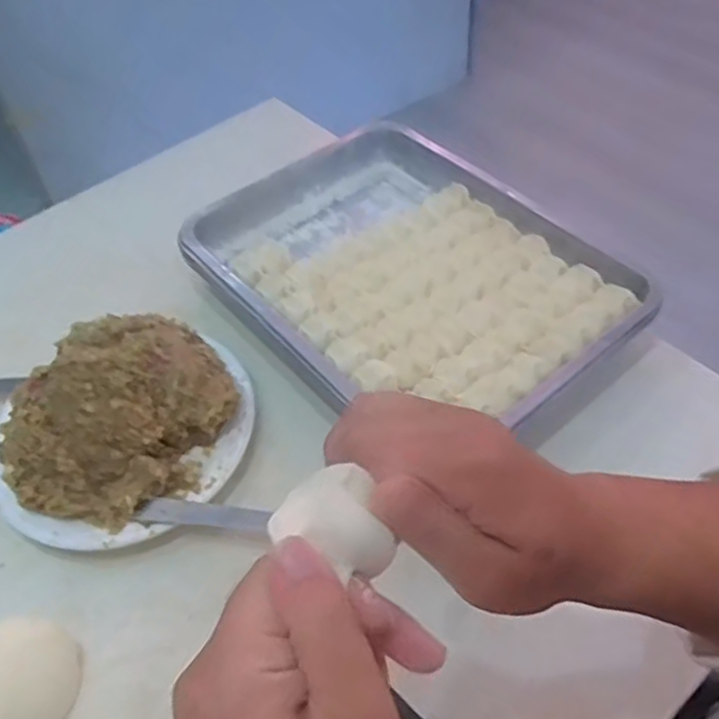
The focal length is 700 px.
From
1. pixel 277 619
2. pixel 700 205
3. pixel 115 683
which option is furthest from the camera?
pixel 700 205

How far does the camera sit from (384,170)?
0.794 m

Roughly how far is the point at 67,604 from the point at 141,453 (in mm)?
121

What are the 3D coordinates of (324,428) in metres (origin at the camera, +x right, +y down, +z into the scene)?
(-0.030, 0.060, 0.609)

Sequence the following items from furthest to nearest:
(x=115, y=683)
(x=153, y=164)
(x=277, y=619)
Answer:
(x=153, y=164) > (x=115, y=683) > (x=277, y=619)

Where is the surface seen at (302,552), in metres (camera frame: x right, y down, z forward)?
(-0.017, 0.059, 0.217)

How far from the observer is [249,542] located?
1.755 ft

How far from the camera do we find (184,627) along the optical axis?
508 mm

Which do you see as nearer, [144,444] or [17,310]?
[144,444]

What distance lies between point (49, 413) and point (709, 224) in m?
1.793

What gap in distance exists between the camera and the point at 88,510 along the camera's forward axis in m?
0.545

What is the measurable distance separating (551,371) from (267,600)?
0.416m

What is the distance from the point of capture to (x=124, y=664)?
49.4 centimetres

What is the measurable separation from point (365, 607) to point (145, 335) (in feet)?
1.390

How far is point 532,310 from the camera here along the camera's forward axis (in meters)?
0.614

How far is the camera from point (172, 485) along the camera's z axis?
0.554 meters

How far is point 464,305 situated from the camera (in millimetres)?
627

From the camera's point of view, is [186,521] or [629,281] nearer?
[186,521]

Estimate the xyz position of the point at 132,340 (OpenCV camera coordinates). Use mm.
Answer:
(-187, -16, 579)

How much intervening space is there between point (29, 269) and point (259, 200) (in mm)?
282

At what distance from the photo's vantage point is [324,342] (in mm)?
614

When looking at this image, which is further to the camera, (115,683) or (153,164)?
(153,164)

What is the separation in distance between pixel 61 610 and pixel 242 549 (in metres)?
0.138
